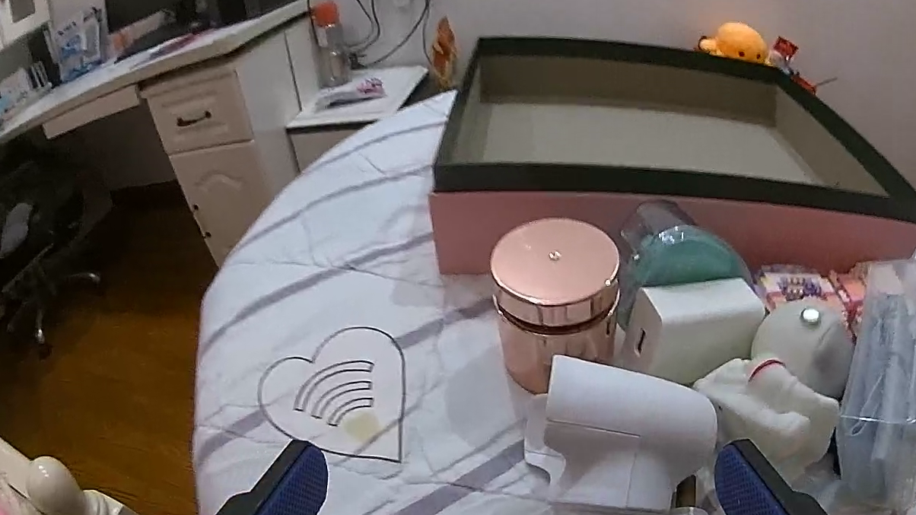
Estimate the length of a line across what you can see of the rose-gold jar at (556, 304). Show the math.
Real size: about 4.1 cm
Opposite edges: (497, 311), (617, 298)
Apparent size = sqrt((617 - 497)^2 + (311 - 298)^2) = 121 px
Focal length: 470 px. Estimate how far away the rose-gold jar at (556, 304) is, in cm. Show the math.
Depth = focal length * real size / apparent size = 470 * 4.1 / 121 = 15.9 cm
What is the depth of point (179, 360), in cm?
105.4
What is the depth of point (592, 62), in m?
0.360
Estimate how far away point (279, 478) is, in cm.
8.6
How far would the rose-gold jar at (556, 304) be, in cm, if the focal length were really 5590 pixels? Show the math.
Depth = focal length * real size / apparent size = 5590 * 4.1 / 121 = 189.4 cm
